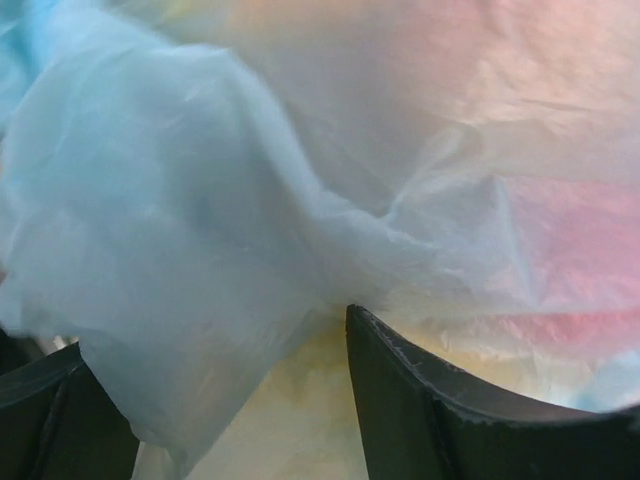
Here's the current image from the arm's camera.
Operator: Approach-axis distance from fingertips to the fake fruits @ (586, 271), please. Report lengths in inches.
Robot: 0.4 in
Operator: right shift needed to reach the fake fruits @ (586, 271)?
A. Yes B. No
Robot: A
